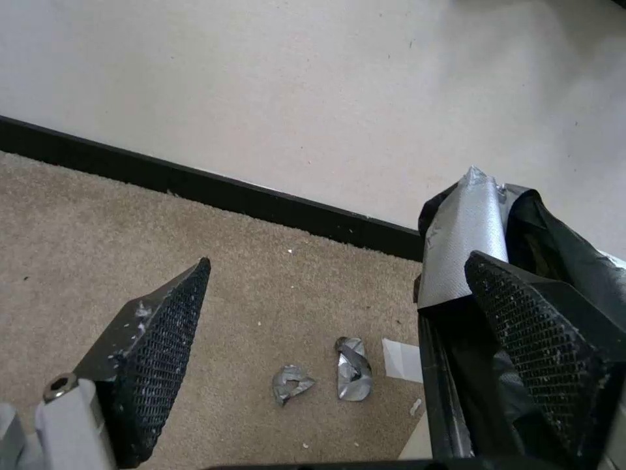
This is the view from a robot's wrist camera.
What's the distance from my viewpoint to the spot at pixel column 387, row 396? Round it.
18 inches
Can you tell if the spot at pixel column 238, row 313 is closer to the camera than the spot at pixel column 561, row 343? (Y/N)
N
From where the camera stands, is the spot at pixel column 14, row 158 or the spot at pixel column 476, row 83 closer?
the spot at pixel column 476, row 83
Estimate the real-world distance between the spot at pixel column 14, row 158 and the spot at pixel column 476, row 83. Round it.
31 inches
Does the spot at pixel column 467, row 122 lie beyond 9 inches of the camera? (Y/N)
Y
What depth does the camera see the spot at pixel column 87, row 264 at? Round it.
19 inches
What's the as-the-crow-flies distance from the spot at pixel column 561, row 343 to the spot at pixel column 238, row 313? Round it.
18 inches
